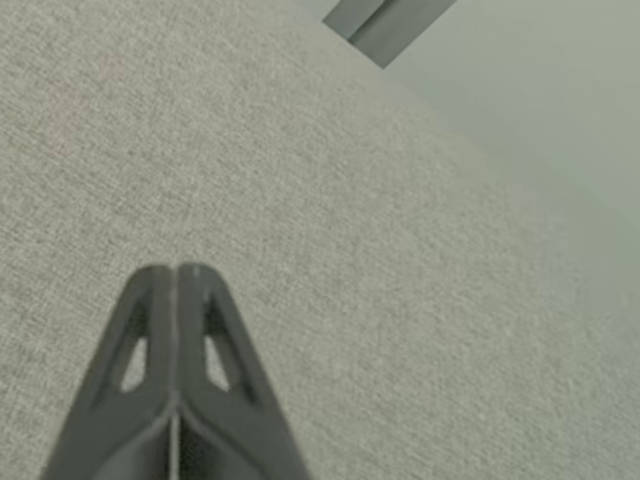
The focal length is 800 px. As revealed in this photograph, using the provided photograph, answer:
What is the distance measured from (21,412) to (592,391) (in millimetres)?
252

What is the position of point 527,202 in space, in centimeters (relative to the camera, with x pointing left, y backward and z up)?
(-10.7, -44.3, 2.0)

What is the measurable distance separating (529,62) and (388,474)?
0.600 m

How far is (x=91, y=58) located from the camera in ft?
0.819

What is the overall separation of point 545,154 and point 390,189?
52.4cm

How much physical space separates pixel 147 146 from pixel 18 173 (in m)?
0.052

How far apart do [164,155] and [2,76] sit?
0.183ft

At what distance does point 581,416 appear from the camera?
328 millimetres

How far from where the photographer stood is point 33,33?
23.8 centimetres

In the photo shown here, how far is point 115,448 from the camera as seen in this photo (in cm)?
7.0

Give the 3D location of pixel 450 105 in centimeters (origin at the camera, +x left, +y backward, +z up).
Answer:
(-12.2, -79.4, 13.0)

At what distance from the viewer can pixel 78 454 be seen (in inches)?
2.71

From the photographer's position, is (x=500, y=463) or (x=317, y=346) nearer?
(x=317, y=346)

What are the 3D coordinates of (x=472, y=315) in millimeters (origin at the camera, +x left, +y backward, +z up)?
(-57, -315, -28)

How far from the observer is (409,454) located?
0.244m

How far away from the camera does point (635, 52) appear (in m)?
0.753

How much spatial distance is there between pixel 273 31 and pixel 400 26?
0.401 m

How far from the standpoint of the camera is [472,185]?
1.327 ft

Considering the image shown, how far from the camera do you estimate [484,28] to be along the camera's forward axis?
740 millimetres
